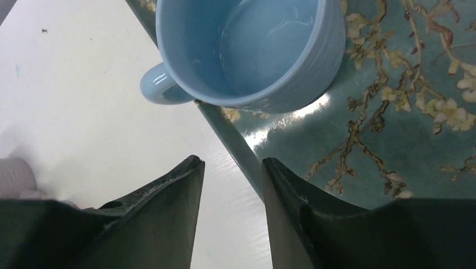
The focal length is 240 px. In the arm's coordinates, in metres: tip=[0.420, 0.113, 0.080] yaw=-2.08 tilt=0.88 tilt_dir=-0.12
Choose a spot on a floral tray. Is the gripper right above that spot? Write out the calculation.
Floral tray: pixel (377, 143)
Spot straight below the gripper: (263, 149)
Gap right in the picture ≈ 0.085 m
Gap up in the picture ≈ 0.011 m
Picture right, in the arm's axes = (cos(yaw), sin(yaw)) = (cos(-2.08), sin(-2.08)) = (-0.487, -0.873)
Picture up, in the arm's axes = (-sin(yaw), cos(yaw)) = (0.873, -0.487)
Move = gap right × picture right + gap up × picture up = 0.085 × (-0.487, -0.873) + 0.011 × (0.873, -0.487) = (-0.032, -0.080) m
Target = tip + move = (0.420, 0.113) + (-0.032, -0.080) = (0.388, 0.033) m
Distance to move = √((-0.032)² + (-0.080)²) = 0.086 m
Lined up (within 0.02 m)? 0.086 ≥ 0.02, so no
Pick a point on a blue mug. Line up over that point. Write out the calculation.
Blue mug: pixel (252, 51)
Spot straight below the gripper: (263, 149)
Gap right in the picture ≈ -0.010 m
Gap up in the picture ≈ 0.081 m
Picture right, in the arm's axes = (cos(yaw), sin(yaw)) = (cos(-2.08), sin(-2.08)) = (-0.487, -0.873)
Picture up, in the arm's axes = (-sin(yaw), cos(yaw)) = (0.873, -0.487)
Move = gap right × picture right + gap up × picture up = -0.010 × (-0.487, -0.873) + 0.081 × (0.873, -0.487) = (0.076, -0.031) m
Target = tip + move = (0.420, 0.113) + (0.076, -0.031) = (0.496, 0.082) m
Distance to move = √(0.076² + (-0.031)²) = 0.082 m
Lined up before the move (within 0.02 m)? 0.082 ≥ 0.02, so no
